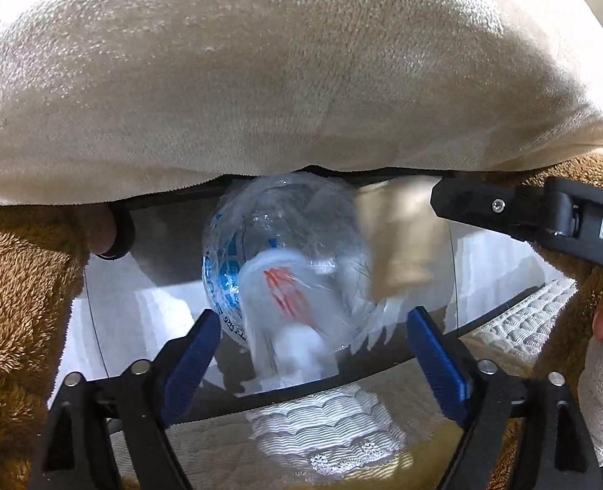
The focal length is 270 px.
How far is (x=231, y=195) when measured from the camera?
13.10 inches

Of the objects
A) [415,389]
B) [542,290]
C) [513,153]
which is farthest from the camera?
[542,290]

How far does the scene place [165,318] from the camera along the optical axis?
435 mm

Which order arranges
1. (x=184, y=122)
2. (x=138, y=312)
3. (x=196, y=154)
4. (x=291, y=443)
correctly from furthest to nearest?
(x=138, y=312) > (x=291, y=443) > (x=196, y=154) > (x=184, y=122)

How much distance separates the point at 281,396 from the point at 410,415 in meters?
0.259

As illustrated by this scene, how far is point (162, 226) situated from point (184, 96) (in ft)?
1.333

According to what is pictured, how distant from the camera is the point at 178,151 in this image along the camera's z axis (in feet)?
0.371

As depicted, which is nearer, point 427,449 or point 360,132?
point 360,132

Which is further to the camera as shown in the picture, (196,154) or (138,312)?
(138,312)

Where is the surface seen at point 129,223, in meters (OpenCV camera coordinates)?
(-0.274, -0.032, 0.367)

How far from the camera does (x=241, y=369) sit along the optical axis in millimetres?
456

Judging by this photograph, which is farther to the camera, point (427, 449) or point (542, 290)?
point (542, 290)

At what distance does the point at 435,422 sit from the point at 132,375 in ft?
1.110

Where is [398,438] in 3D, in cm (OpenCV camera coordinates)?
(11.1, 23.0, 24.4)

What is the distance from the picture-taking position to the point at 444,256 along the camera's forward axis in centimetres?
55.0

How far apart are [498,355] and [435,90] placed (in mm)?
444

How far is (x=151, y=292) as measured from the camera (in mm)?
430

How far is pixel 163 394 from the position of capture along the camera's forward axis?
0.209 ft

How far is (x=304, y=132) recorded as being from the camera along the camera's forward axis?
12.1 cm

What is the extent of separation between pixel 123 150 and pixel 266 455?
320 millimetres

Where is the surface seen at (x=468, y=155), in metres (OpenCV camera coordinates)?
(0.125, -0.068, 0.167)

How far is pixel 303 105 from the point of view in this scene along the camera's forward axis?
9.9 cm

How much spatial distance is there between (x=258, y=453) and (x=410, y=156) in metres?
0.338
